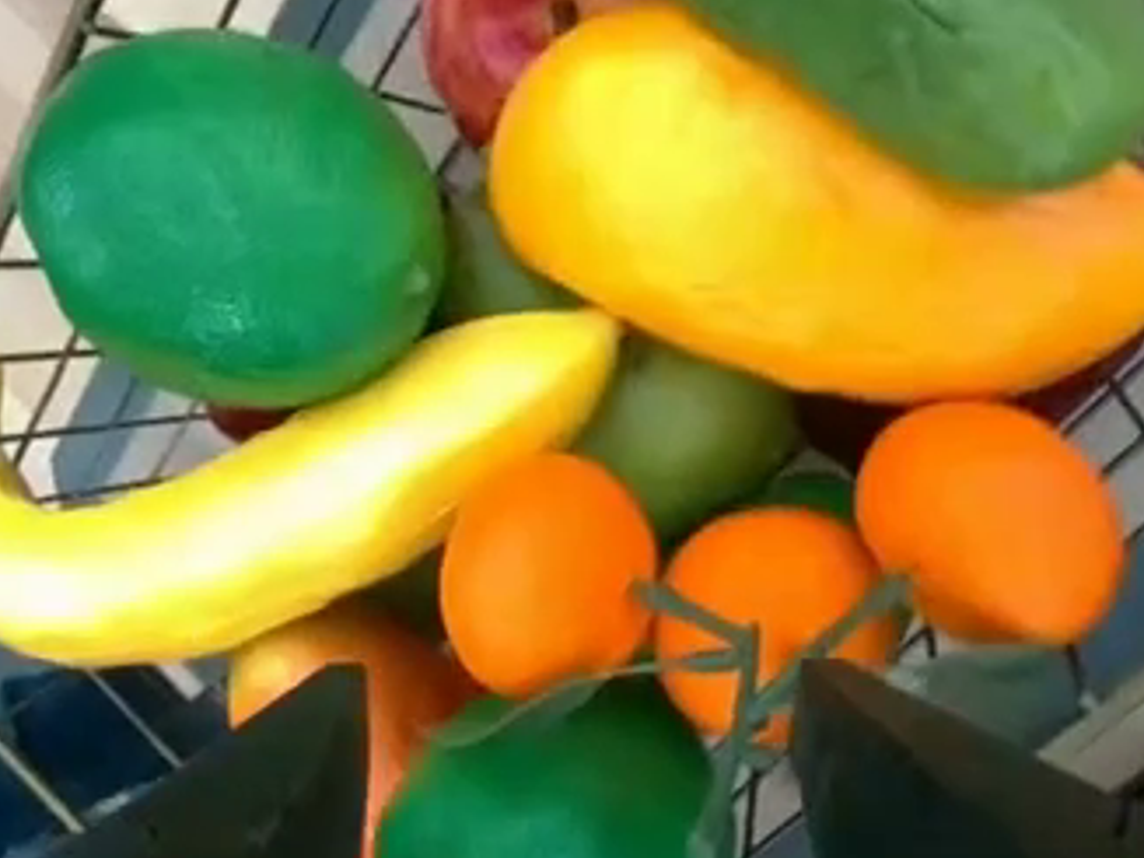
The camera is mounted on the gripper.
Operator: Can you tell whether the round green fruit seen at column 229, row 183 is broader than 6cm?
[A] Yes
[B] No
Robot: [A]
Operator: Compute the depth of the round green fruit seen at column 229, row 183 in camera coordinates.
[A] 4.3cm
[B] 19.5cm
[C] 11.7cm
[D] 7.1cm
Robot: [B]
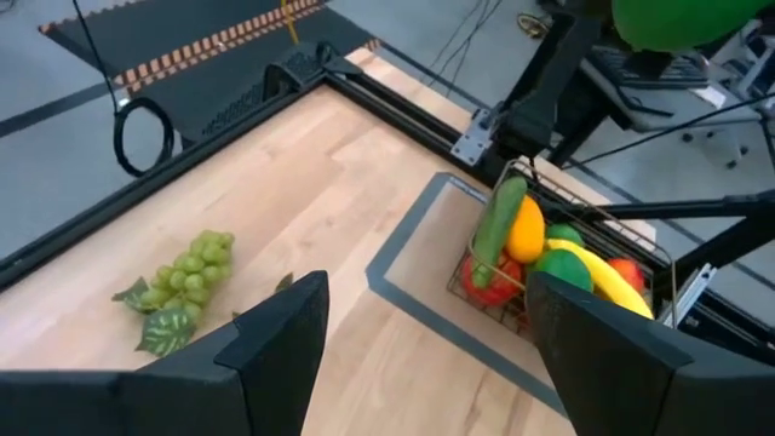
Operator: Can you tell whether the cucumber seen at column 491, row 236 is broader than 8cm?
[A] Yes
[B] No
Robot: [B]
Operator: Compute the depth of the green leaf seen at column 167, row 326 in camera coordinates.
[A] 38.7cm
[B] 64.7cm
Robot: [A]
